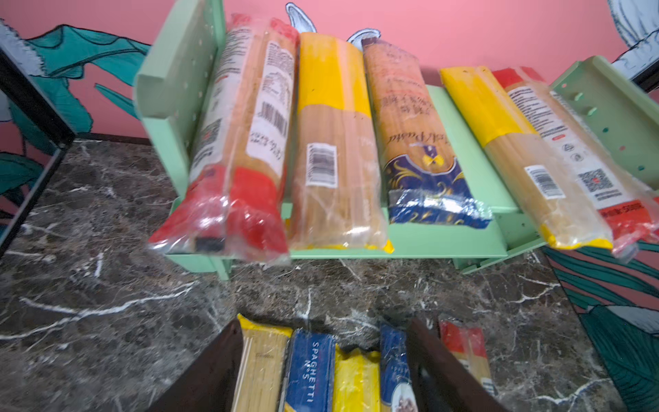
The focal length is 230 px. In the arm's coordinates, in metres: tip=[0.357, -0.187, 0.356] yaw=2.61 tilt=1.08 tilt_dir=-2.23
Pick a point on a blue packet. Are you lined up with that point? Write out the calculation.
Blue packet: at (310, 389)
Where the gripper would land if lowered straight down: (271, 359)
Gap right in the picture ≈ 0.057 m
Gap up in the picture ≈ -0.035 m
Picture right, in the arm's axes = (cos(yaw), sin(yaw)) = (cos(2.61), sin(2.61)) = (-0.862, 0.507)
Picture up, in the arm's axes = (-sin(yaw), cos(yaw)) = (-0.507, -0.862)
Move = gap right * picture right + gap up * picture up = 0.057 * (-0.862, 0.507) + (-0.035) * (-0.507, -0.862) = (-0.031, 0.059) m
Goal = tip + move = (0.357, -0.187) + (-0.031, 0.059) = (0.326, -0.128) m
Length of the move = sqrt((-0.031)^2 + 0.059^2) = 0.067 m
Lined up (within 0.02 m)? 0.067 >= 0.02, so no
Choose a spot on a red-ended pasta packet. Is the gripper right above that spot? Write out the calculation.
Red-ended pasta packet: at (225, 220)
Where the gripper would land if lowered straight down: (271, 359)
Gap right in the picture ≈ -0.052 m
Gap up in the picture ≈ 0.057 m
Picture right, in the arm's axes = (cos(yaw), sin(yaw)) = (cos(2.61), sin(2.61)) = (-0.862, 0.507)
Picture up, in the arm's axes = (-sin(yaw), cos(yaw)) = (-0.507, -0.862)
Move = gap right * picture right + gap up * picture up = -0.052 * (-0.862, 0.507) + 0.057 * (-0.507, -0.862) = (0.016, -0.075) m
Goal = tip + move = (0.357, -0.187) + (0.016, -0.075) = (0.373, -0.262) m
Length of the move = sqrt(0.016^2 + (-0.075)^2) = 0.077 m
Lined up (within 0.02 m)? 0.077 >= 0.02, so no
